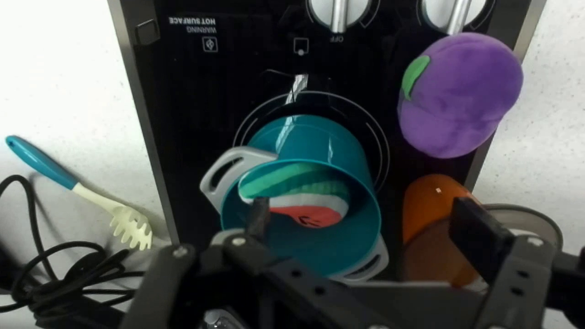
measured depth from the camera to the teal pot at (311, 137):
23 cm
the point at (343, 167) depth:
21 cm
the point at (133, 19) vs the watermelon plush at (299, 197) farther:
the point at (133, 19)
